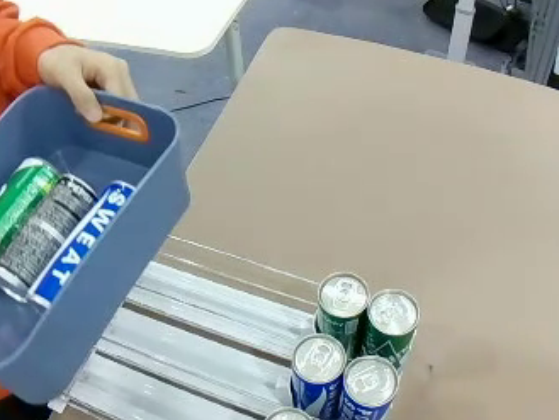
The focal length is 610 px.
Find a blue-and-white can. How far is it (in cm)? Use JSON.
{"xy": [318, 361], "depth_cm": 56.8}
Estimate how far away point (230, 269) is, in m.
0.795
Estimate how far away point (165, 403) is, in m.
0.698
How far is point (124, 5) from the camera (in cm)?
115.7
